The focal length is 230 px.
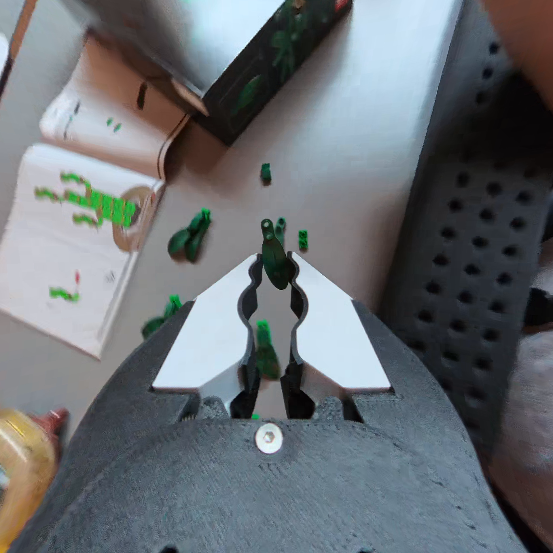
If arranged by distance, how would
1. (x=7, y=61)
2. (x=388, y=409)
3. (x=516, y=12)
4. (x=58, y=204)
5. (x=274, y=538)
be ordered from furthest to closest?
(x=7, y=61)
(x=58, y=204)
(x=516, y=12)
(x=388, y=409)
(x=274, y=538)

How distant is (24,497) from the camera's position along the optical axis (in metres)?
0.183

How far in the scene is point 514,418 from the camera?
0.194 metres

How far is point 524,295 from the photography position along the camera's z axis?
0.547ft

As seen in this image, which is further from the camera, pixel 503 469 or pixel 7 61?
pixel 7 61

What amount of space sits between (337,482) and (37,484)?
28.4 cm

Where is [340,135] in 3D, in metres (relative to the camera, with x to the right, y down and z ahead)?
(0.062, -0.135, 0.222)

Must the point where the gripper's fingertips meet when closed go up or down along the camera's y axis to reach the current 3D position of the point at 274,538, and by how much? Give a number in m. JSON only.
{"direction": "down", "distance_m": 0.057}

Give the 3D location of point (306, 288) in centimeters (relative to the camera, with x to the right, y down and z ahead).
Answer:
(1.3, 0.5, 10.1)

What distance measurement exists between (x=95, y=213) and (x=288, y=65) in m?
0.251

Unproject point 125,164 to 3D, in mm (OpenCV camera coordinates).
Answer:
(-166, -122, 254)

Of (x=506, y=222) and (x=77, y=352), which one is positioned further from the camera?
(x=77, y=352)

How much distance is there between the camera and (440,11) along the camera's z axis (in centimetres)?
21.9

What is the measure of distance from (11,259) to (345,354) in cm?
38.5

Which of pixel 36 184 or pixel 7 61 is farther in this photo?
pixel 7 61

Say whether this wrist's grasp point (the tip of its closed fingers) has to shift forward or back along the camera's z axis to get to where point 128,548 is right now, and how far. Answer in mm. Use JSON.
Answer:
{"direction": "back", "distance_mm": 116}

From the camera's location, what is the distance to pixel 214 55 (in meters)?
0.182

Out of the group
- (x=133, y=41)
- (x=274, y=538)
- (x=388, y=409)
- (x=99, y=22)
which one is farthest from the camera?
(x=99, y=22)

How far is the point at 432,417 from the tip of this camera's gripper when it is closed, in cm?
11.4

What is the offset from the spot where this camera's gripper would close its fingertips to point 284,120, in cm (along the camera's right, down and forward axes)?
(0.9, -14.3, 8.0)

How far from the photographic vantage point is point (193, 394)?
0.207 ft

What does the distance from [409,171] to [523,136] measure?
7.6 cm

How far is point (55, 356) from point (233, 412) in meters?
0.206

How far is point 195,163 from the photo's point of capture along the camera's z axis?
244 millimetres

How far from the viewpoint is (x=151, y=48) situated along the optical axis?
0.191 metres

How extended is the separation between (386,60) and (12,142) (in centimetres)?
43.8

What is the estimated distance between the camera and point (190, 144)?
9.76 inches
